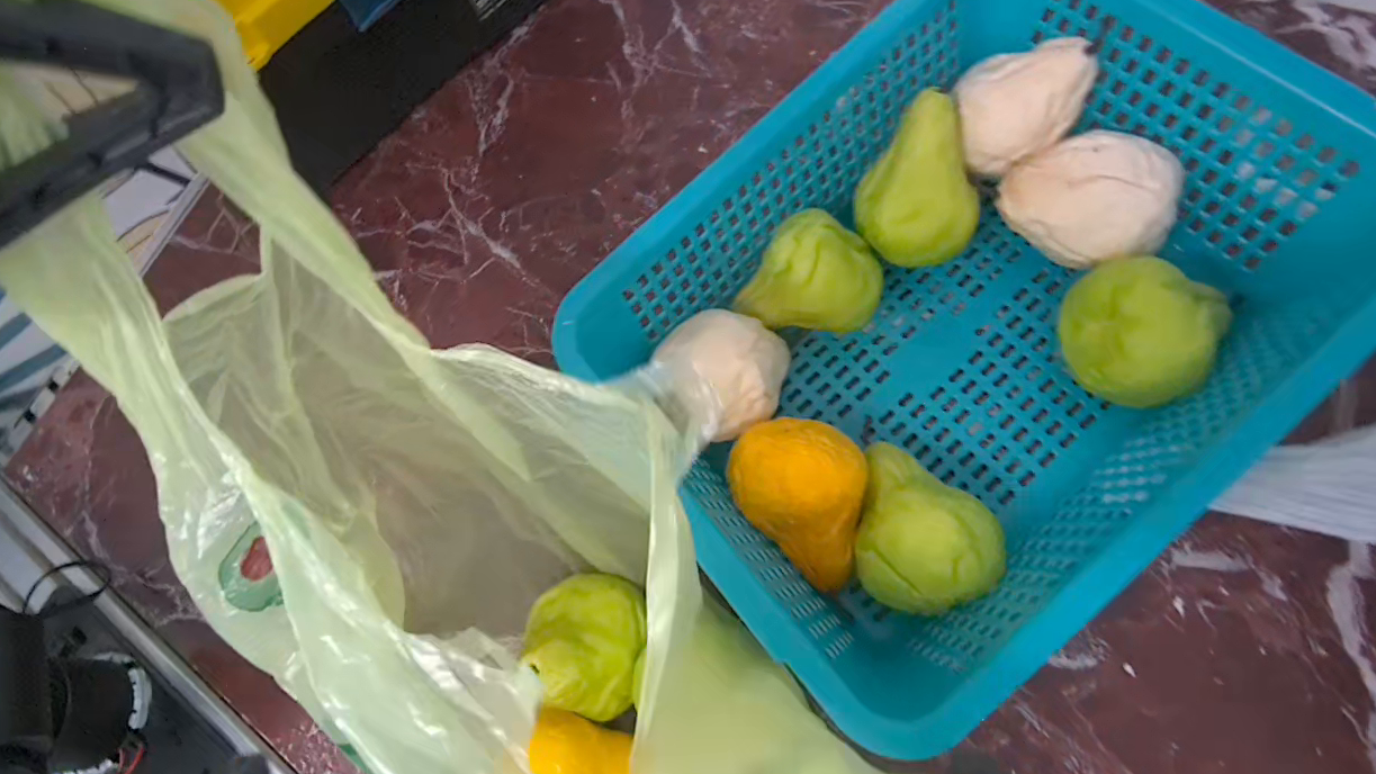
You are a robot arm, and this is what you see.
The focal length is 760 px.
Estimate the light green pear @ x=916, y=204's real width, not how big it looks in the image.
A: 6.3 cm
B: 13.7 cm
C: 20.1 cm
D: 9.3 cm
A
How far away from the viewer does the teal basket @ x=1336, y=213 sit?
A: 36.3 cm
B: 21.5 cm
A
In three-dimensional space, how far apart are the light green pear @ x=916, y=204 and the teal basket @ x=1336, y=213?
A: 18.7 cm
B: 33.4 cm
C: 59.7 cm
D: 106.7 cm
A
